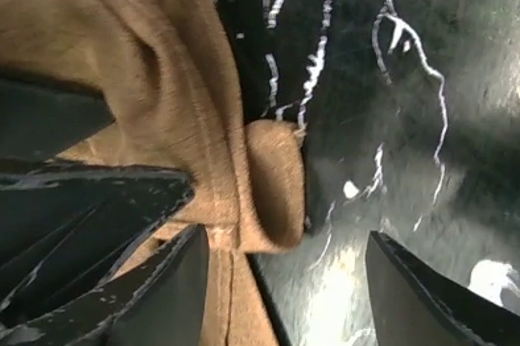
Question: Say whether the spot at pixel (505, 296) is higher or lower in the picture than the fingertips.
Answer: Lower

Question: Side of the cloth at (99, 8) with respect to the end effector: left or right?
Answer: Left

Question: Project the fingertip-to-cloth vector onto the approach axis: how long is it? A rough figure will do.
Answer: Approximately 9 centimeters

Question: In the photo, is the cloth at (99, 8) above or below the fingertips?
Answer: Above

